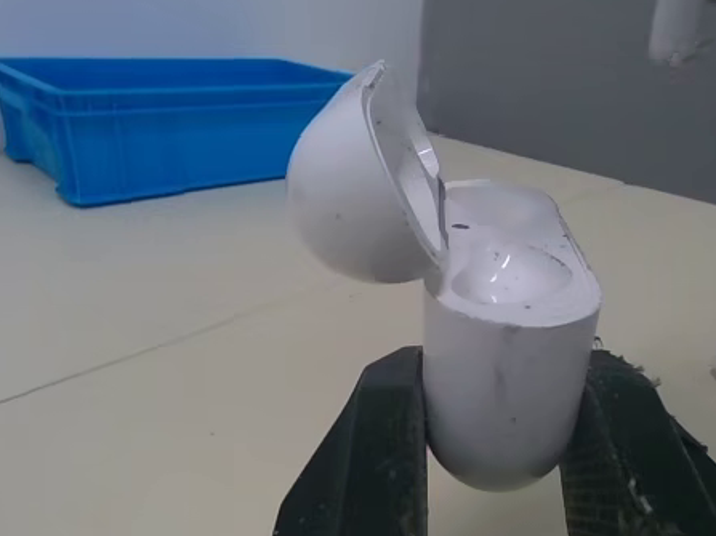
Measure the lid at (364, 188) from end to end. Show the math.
Physical span ≈ 2.2 cm
Edge pixels: (326, 105), (406, 280)
Span in the image = √((406 − 326)² + (280 − 105)²) = 192 px
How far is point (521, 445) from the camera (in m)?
0.075
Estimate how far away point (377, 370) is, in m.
0.082
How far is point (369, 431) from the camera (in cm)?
6.9
